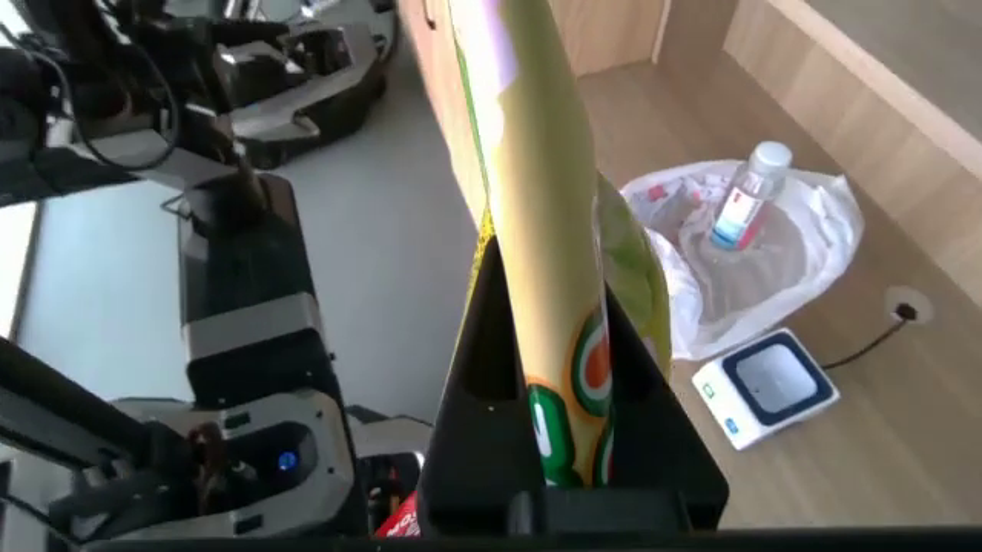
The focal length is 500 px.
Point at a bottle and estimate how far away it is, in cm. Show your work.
Location: (758, 177)
Edge pixels: (731, 185), (764, 202)
Size in pixels = √((764 - 731)² + (202 - 185)²) = 37 px
True size ≈ 4.1 cm
Depth = focal length · true size / size in pixels = 500 · 4.1 / 37 = 55.4 cm
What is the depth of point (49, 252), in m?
1.543
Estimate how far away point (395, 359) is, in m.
1.431
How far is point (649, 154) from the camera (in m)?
0.830
